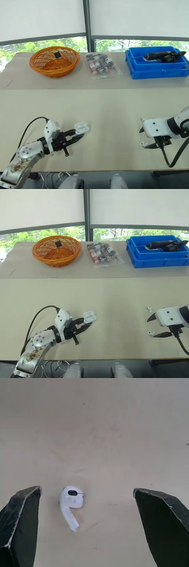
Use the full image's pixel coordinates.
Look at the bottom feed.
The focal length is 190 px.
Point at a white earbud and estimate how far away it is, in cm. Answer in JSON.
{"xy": [69, 501], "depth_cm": 13.4}
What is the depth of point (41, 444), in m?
0.135
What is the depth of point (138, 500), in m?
0.101
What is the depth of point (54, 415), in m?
0.133
